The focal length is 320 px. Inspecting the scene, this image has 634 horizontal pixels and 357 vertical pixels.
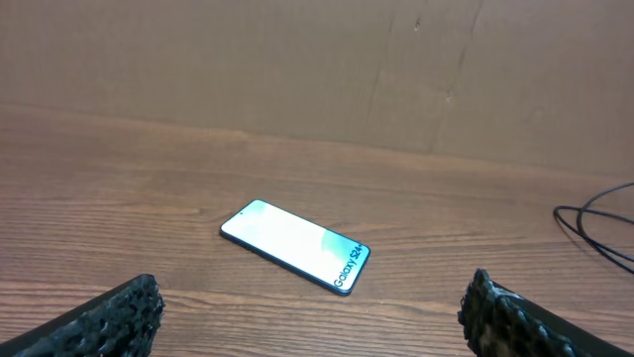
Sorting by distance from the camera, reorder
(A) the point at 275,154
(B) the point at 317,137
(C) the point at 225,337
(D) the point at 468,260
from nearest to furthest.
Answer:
(C) the point at 225,337 < (D) the point at 468,260 < (A) the point at 275,154 < (B) the point at 317,137

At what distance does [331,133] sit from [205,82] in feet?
0.81

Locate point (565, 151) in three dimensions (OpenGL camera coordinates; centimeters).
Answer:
(53.3, 6.0, -68.7)

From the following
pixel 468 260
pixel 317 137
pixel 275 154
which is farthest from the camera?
pixel 317 137

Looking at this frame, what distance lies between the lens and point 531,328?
71 mm

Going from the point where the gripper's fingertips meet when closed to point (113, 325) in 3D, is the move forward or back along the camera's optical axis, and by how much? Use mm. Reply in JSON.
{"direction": "back", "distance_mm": 21}

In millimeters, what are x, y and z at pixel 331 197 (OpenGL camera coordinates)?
(19, -27, -457)

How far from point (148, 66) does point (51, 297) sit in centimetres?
41.3

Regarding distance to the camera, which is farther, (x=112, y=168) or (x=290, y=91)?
(x=290, y=91)

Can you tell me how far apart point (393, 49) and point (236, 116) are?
0.31m

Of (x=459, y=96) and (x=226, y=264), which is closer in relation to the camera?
(x=226, y=264)

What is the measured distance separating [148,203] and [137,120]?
0.883ft

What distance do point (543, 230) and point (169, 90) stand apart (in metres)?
0.65

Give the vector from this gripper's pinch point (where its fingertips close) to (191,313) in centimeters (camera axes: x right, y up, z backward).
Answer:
(-10.5, -7.9, -17.3)

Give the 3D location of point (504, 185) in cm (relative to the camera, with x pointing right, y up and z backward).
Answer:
(33.7, -1.3, -57.7)

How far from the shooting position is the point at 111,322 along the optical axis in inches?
2.90

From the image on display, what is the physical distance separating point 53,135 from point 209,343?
44.4cm

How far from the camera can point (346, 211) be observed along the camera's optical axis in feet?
1.42

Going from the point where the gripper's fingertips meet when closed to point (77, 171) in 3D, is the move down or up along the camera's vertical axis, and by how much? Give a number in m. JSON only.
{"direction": "up", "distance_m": 0.044}

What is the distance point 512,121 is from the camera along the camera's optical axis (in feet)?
2.12

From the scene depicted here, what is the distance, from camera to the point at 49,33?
1.678 feet

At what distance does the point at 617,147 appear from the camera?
69.1 centimetres

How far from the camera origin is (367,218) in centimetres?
42.7

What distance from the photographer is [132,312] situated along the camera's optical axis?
0.08 m

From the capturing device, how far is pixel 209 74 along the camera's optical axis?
562 millimetres

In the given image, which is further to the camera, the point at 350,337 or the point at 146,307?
the point at 350,337

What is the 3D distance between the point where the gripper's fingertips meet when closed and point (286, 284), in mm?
229
